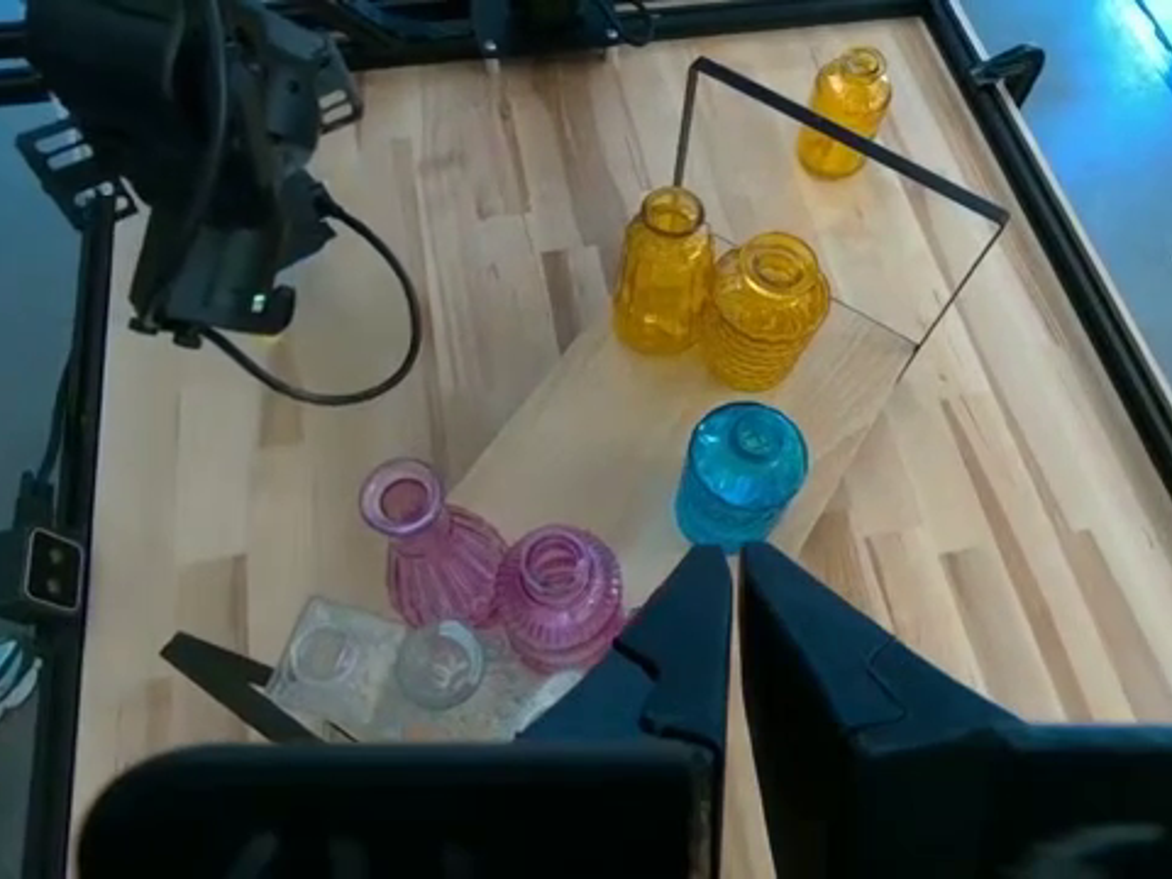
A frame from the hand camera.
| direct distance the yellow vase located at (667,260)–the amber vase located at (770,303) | 64 mm |
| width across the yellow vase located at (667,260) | 54 mm |
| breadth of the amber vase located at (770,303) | 63 mm |
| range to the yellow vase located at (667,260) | 458 mm |
